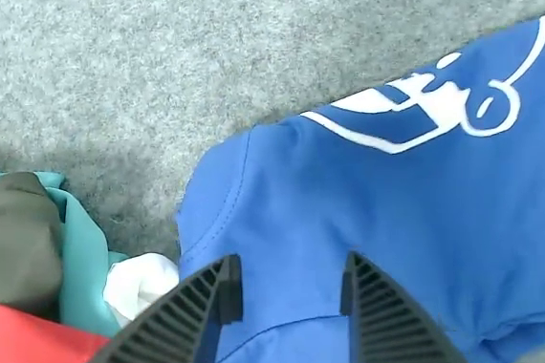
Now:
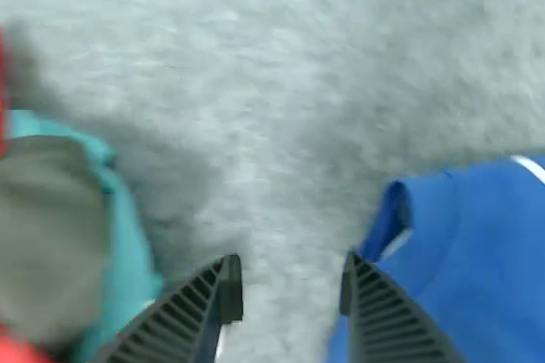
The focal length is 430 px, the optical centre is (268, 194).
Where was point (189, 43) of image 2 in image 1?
[93, 71]
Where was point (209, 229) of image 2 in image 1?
[158, 208]
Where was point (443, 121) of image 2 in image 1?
[307, 52]
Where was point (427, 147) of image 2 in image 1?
[303, 77]
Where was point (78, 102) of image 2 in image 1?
[26, 150]
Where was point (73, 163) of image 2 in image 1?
[18, 185]
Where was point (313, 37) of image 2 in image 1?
[184, 28]
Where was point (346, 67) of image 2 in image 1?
[218, 40]
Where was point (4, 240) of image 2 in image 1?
out of view
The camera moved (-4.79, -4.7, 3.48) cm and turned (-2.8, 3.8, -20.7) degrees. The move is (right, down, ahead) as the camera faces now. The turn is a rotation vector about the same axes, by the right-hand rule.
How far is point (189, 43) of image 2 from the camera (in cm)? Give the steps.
Same point in image 1: (93, 71)
Lens distortion: small
Without the rotation = (93, 71) rotated by (2.8, -3.8, 20.7) degrees = (118, -17)
Parallax in x = 118 - 189 = -71 px
Pixels from centre = 118 - 268 = -150 px
Depth = (focal length * move right - pixels from centre * move ahead) / parallax = (430 * (-4.79) - (-150) * 3.48) / (-71) = (-2059.7 - (-522)) / (-71) = -1537.7 / (-71) = 21.7 cm
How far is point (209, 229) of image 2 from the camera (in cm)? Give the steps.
Same point in image 1: (158, 208)
Lens distortion: small
Without the rotation = (158, 208) rotated by (2.8, -3.8, 20.7) degrees = (133, 142)
Parallax in y = 142 - 229 = -87 px
Pixels from centre = 142 - 194 = -52 px
Depth = (focal length * move down - pixels from centre * move ahead) / parallax = (430 * (-4.7) - (-52) * 3.48) / (-87) = (-2021 - (-180.96)) / (-87) = -1840.04 / (-87) = 21.1 cm
